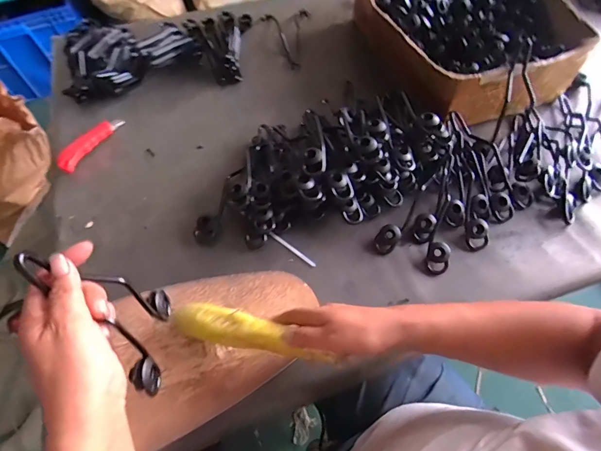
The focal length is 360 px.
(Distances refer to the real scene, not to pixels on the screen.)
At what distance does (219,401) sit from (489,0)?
88.0 centimetres

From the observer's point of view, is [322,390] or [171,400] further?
[322,390]

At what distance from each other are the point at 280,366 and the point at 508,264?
403mm

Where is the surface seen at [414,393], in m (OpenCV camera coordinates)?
(0.165, 0.244, 0.522)

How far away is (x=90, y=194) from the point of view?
0.637m

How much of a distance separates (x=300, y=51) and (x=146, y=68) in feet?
1.129

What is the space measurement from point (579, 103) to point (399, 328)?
2.428ft

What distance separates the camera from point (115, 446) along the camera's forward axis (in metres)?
0.285

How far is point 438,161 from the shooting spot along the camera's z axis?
63.8cm

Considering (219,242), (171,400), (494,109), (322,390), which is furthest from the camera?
(494,109)

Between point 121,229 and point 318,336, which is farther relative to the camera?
point 121,229

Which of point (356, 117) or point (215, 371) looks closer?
point (215, 371)

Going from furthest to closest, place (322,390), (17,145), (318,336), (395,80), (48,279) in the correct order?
(17,145) > (395,80) > (322,390) > (318,336) > (48,279)

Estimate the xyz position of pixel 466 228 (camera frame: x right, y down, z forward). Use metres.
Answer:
(0.276, 0.005, 0.600)

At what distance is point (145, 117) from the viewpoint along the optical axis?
71.5 centimetres

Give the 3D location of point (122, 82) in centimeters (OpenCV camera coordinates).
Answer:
(-36.1, -28.9, 73.0)

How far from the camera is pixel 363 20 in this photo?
0.803 meters

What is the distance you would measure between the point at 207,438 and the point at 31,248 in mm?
910

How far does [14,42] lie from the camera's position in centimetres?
152.4

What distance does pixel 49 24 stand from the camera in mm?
1518

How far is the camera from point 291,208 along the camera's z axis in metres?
0.587

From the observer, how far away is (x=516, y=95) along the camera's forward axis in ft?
2.290

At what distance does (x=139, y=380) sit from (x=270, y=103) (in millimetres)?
575
